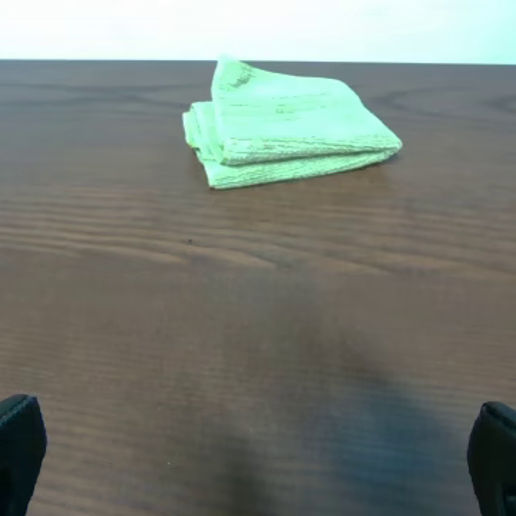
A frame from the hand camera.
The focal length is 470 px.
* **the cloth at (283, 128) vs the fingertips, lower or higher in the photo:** Higher.
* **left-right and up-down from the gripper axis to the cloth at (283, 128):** Right by 1.0 inches and up by 0.1 inches.
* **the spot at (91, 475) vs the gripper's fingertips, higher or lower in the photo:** Lower.
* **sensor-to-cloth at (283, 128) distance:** 14.7 inches.
